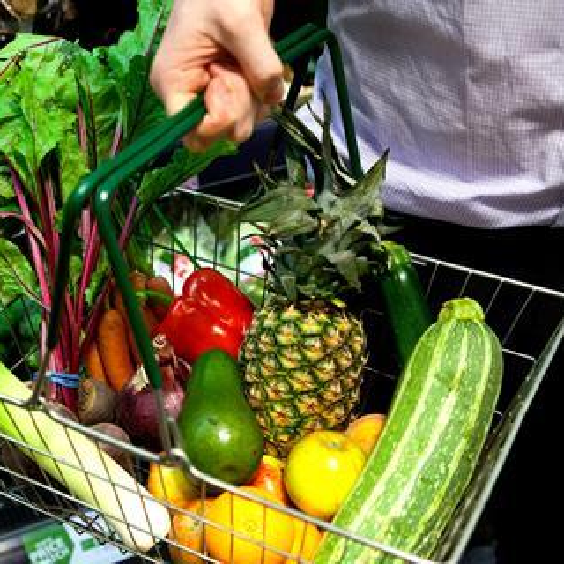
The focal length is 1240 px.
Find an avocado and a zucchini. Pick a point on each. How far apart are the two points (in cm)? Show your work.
Avocado: pixel (219, 420), depth ~ 98.7 cm
Zucchini: pixel (404, 302), depth ~ 106.8 cm
Difference in the image plane ~ 18.2 cm
Depth difference = 106.8 - 98.7 = 8.1 cm
Total distance = sqrt(difference in the image plane**2 + depth difference**2) = sqrt(18.2**2 + 8.1**2) = 19.9 cm
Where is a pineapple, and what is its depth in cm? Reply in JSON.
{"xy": [311, 291], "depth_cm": 104.8}
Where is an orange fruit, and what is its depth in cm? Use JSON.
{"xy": [323, 471], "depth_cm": 98.1}
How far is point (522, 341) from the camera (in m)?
1.22
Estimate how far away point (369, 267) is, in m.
1.07
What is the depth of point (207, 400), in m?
1.00
